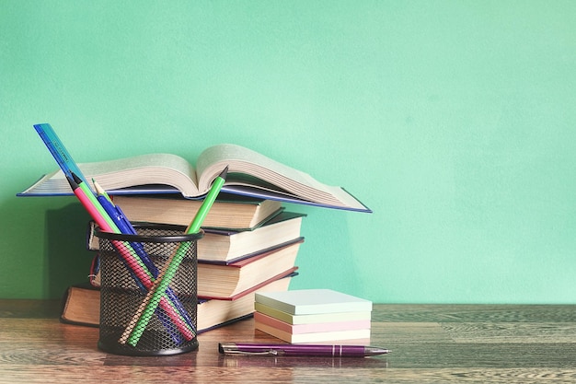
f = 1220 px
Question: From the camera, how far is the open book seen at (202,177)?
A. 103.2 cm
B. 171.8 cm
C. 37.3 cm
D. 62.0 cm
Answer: A

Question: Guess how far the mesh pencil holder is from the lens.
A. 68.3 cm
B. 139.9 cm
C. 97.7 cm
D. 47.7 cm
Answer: C

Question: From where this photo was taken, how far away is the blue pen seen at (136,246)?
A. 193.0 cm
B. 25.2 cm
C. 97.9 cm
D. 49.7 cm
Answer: C

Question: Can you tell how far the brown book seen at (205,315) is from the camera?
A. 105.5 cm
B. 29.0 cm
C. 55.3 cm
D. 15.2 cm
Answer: A

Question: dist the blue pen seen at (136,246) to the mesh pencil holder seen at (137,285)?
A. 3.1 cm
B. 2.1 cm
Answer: A

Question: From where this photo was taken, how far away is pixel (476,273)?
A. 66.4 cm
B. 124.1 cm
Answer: B

